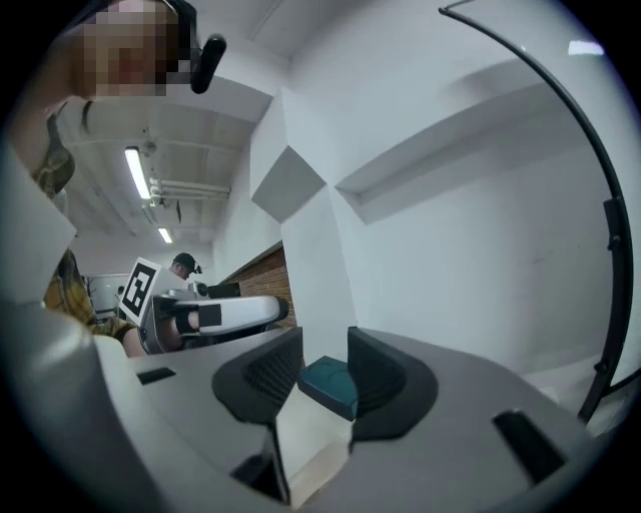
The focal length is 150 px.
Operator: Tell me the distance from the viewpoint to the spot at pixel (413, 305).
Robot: 19.1 inches, roughly.
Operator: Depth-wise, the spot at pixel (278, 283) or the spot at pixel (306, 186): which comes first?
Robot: The spot at pixel (306, 186), it seems.
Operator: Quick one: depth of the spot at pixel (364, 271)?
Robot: 22.2 inches.
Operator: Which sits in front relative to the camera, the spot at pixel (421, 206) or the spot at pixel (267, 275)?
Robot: The spot at pixel (421, 206) is closest.
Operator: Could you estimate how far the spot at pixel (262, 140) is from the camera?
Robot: Approximately 25.1 inches.
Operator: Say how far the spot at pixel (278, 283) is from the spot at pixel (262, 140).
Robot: About 41.1 inches.
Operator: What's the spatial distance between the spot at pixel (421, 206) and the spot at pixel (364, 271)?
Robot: roughly 12.2 inches
